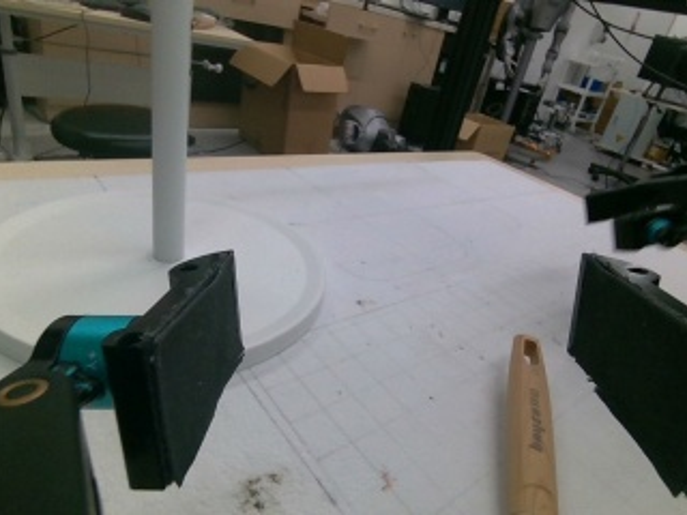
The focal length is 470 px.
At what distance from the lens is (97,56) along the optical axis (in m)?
1.932

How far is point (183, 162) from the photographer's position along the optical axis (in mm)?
279

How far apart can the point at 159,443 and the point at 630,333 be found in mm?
80

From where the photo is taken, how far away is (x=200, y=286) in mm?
82

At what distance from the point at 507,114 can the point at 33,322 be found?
3719 millimetres

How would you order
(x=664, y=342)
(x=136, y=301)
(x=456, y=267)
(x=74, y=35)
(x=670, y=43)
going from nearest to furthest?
1. (x=664, y=342)
2. (x=136, y=301)
3. (x=456, y=267)
4. (x=74, y=35)
5. (x=670, y=43)

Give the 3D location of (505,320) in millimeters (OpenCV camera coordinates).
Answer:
(122, 47, 345)

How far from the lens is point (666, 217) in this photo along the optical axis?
0.316m

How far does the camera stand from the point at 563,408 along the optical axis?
27.1 centimetres

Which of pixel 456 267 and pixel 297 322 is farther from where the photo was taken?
pixel 456 267

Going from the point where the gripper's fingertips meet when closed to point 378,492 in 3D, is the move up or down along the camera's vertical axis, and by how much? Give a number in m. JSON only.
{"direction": "down", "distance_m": 0.095}

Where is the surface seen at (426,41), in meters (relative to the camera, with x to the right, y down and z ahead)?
(0.581, -1.511, 3.229)

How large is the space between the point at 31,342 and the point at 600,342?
0.785ft

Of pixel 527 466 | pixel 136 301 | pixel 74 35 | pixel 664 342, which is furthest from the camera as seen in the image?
pixel 74 35

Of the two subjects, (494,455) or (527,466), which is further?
(494,455)

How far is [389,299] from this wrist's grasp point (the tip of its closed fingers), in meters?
0.228

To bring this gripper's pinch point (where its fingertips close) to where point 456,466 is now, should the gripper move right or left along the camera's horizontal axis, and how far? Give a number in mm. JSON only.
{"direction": "right", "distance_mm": 40}

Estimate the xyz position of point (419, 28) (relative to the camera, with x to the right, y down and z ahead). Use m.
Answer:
(0.521, -1.556, 3.139)

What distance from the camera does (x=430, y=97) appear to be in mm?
3159

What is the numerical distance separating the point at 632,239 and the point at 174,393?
0.345m

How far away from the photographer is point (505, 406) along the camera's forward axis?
0.264m

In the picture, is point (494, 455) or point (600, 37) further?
point (600, 37)

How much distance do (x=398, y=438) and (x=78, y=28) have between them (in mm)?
2182

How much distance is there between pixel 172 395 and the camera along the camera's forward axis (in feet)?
0.228

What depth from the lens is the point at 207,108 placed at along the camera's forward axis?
2.671 metres

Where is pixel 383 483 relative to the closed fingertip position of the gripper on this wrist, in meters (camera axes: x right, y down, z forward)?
(0.004, 0.093, 0.093)

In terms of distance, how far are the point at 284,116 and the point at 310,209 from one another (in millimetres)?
1979
